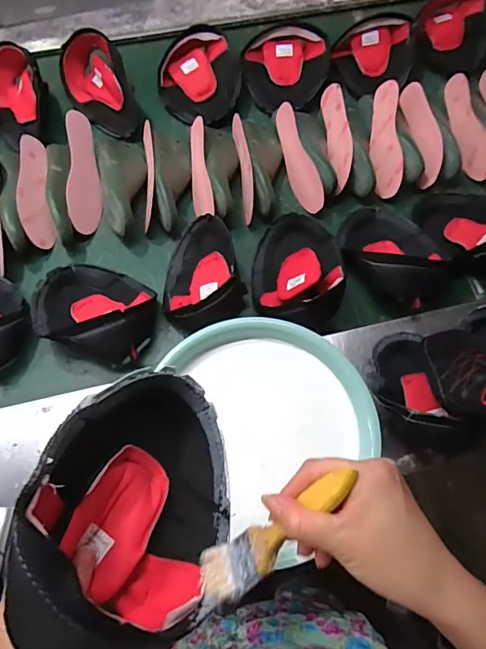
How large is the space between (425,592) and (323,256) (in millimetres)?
560

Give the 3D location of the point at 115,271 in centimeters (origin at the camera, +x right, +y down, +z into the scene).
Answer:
(-22.7, -9.4, 79.9)

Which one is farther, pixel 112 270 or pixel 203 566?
pixel 112 270

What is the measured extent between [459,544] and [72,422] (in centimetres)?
136.0

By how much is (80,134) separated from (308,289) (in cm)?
49.8

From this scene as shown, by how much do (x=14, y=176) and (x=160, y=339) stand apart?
397mm

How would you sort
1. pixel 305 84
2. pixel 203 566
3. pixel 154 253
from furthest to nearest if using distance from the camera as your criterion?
pixel 305 84 → pixel 154 253 → pixel 203 566

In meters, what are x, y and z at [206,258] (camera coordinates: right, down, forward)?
(-0.063, -0.115, 0.782)

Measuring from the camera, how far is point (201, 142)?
0.83 m

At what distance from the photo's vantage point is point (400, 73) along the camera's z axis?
0.94m

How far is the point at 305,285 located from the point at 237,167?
0.29 metres

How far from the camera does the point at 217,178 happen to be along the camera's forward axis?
2.615ft

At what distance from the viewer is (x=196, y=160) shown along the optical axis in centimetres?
83.3

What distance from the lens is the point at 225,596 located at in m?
0.32

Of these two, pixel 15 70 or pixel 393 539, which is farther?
pixel 15 70

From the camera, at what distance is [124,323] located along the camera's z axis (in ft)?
2.30

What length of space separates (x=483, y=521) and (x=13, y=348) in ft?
4.18

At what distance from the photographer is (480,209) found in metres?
0.83

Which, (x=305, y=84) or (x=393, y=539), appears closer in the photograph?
(x=393, y=539)

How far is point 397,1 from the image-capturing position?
102.0 cm

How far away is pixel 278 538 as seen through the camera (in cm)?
31.2

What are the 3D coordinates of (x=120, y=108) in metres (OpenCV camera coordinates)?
(-0.251, -0.441, 0.917)

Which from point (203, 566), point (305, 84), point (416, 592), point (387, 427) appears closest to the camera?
point (416, 592)
